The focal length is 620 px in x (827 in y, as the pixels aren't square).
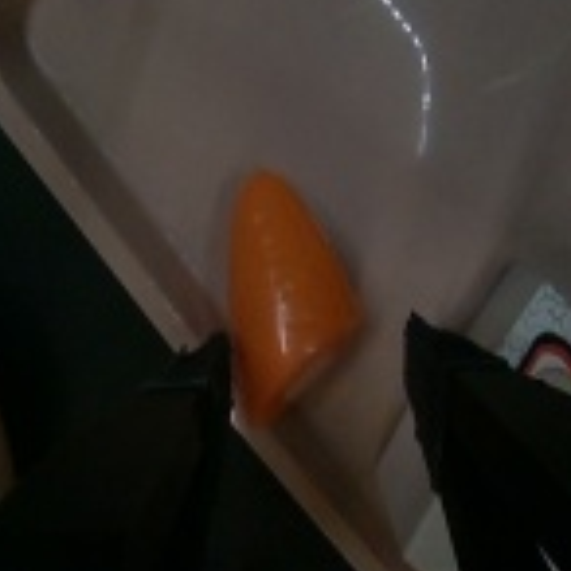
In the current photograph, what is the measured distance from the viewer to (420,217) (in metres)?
0.177

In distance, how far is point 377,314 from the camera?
18.1cm

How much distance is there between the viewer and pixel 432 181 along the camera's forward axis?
0.577 feet

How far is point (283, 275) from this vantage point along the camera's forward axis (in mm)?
154

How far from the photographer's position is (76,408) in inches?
7.09

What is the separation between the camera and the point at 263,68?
0.168 meters

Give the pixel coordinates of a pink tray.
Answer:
(373, 25)

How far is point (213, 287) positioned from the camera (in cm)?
17.6
